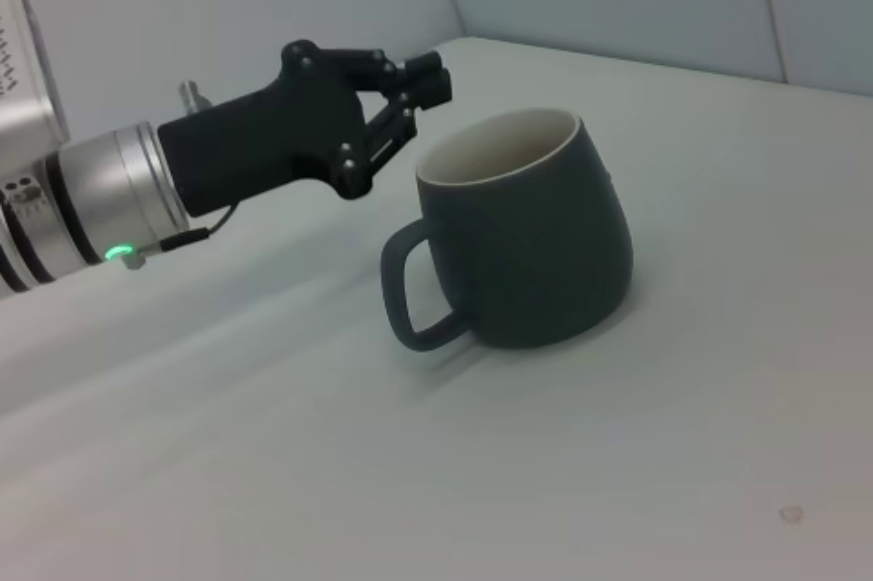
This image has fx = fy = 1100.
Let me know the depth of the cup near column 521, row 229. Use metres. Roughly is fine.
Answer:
The cup near column 521, row 229 sits about 0.48 metres away.
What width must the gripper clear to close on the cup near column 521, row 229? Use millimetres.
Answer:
About 114 millimetres across.
